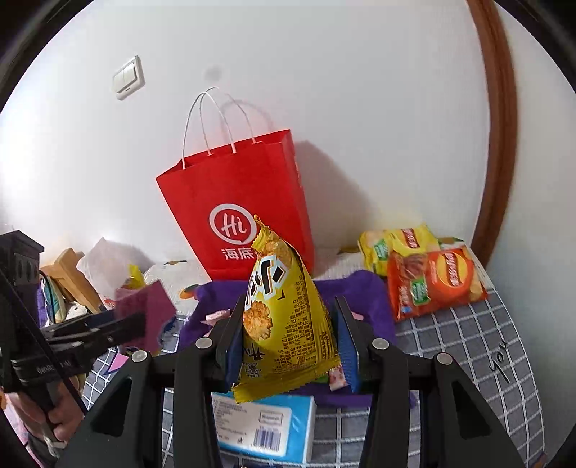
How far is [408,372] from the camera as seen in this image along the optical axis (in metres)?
0.056

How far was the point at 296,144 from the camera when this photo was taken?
391 mm

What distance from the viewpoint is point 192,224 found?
0.369 m

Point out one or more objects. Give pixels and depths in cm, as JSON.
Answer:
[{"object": "grey checked cover", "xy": [468, 346], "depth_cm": 24.1}, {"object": "yellow rice-cracker bag", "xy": [284, 317], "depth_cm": 8.2}, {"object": "blue tissue pack", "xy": [266, 428], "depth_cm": 18.4}]

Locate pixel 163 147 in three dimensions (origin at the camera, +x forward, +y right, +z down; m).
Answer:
(0.392, -0.282, -0.214)

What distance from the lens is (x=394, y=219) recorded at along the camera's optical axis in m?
0.469

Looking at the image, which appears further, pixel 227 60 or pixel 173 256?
pixel 173 256

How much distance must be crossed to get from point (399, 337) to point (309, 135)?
0.383 m

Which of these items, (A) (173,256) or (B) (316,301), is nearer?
(B) (316,301)

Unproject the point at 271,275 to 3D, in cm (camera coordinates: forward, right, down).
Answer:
(8.3, -0.8, 1.2)

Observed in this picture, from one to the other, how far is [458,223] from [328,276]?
381 mm

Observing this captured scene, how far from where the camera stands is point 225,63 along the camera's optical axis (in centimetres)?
28.9

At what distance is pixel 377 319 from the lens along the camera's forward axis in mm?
301

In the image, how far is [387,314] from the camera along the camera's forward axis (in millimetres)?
300

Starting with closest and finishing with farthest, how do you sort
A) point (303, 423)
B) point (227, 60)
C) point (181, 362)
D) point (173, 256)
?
point (181, 362) → point (303, 423) → point (227, 60) → point (173, 256)

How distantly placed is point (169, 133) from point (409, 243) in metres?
0.540

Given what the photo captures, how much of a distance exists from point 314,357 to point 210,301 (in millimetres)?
369

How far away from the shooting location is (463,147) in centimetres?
34.4
